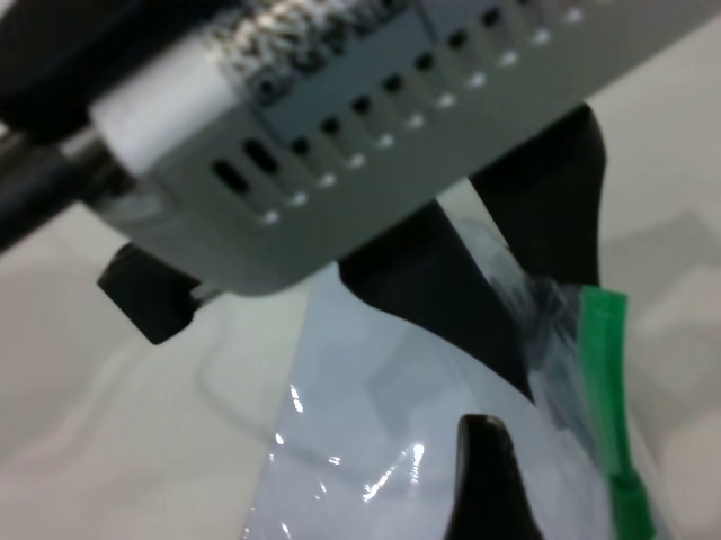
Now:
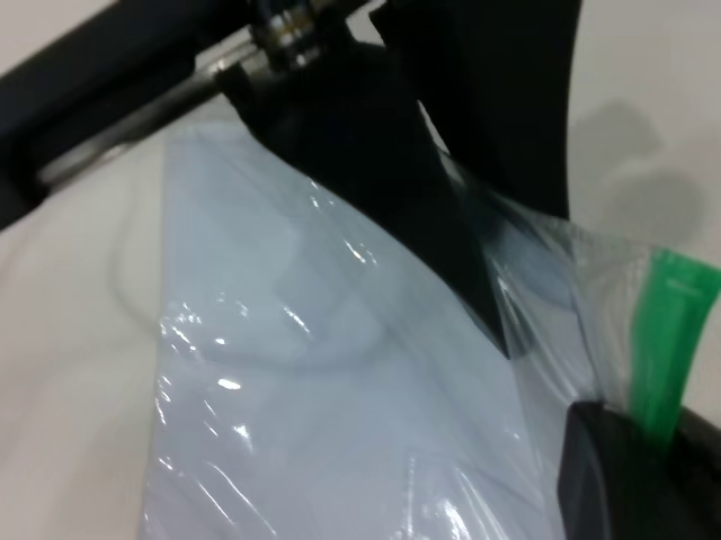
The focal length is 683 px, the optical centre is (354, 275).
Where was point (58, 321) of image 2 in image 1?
[174, 443]
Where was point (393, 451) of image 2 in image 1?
out of view
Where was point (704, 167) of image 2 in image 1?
out of view
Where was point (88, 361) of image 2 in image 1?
[201, 482]
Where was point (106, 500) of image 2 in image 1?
out of view
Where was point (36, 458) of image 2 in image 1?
out of view
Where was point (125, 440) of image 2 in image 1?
out of view
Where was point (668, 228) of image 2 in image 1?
out of view
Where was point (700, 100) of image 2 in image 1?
out of view
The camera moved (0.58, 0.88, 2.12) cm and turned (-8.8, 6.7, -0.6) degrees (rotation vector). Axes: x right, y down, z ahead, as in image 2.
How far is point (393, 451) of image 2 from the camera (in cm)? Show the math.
In image 1: out of view, so can't triangulate
Estimated depth ~ 25.8 cm
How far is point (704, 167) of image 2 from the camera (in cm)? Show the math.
In image 1: out of view, so can't triangulate
Estimated depth ~ 24.9 cm
